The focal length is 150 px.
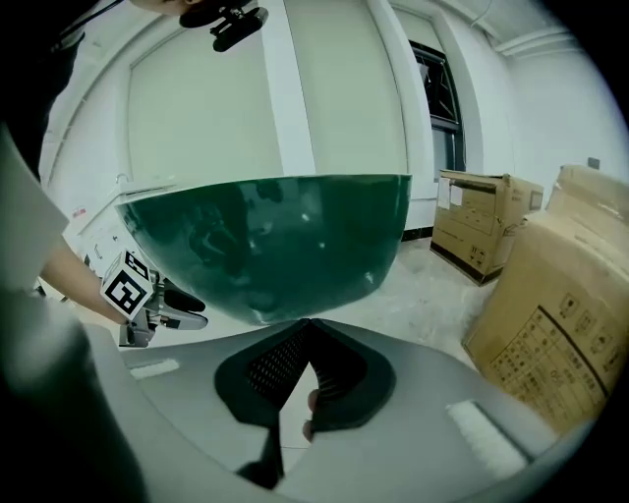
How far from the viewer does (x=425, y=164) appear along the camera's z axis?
2.674ft

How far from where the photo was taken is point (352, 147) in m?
0.919

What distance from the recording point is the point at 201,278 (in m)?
0.375

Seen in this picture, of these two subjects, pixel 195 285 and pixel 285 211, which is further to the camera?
pixel 195 285

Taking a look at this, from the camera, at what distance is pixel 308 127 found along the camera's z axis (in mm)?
742

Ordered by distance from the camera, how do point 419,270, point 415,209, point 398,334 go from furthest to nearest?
point 415,209 > point 419,270 > point 398,334

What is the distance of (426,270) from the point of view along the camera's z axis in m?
0.704

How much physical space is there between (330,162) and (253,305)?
3.269 feet

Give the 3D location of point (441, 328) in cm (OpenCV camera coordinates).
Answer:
(47.5, 29.8, 40.2)

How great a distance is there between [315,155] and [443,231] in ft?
3.168

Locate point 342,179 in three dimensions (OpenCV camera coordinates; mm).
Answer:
(72, -166, 335)

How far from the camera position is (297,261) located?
16.24 inches

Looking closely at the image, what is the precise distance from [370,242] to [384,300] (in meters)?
0.326

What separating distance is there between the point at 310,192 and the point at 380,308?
538mm

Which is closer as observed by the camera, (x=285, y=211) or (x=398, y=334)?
(x=285, y=211)

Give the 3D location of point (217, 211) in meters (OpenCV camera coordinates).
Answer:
(-0.213, -0.081, 0.293)

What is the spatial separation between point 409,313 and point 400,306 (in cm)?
5.2

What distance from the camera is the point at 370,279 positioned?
0.558m

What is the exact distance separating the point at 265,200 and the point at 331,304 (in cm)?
46.2

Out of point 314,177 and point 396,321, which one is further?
point 396,321

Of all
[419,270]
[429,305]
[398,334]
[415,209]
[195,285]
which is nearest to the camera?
[195,285]

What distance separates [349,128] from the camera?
0.857 m

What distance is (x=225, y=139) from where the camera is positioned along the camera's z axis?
81.8cm
